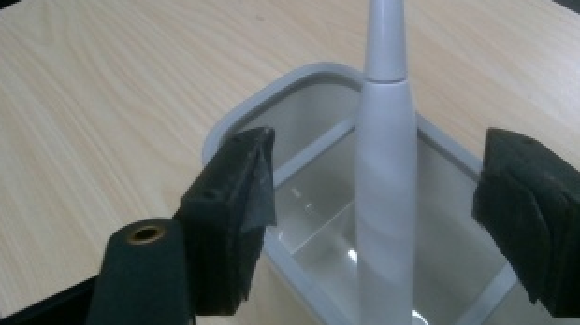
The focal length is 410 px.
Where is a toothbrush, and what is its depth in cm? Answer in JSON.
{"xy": [386, 161], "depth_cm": 15.1}
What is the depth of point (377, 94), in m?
0.14
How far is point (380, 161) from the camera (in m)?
0.15
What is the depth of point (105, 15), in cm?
36.9
